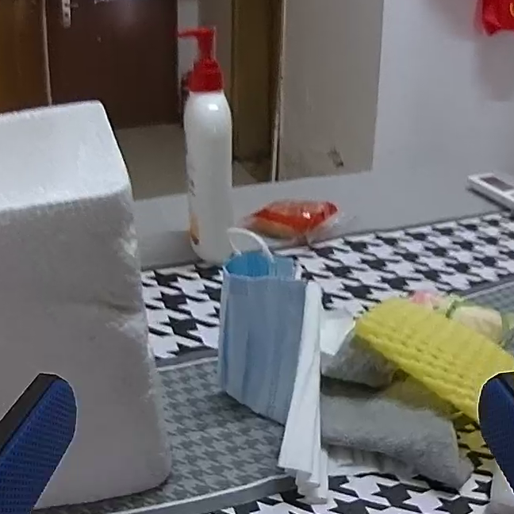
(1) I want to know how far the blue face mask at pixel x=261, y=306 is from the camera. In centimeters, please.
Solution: ~24.7 cm
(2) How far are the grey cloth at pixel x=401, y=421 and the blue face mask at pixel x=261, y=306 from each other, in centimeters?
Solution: ~9.6 cm
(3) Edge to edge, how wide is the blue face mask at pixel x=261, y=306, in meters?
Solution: ~0.044 m
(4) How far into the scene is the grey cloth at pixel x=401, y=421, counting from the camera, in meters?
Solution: ~0.237 m
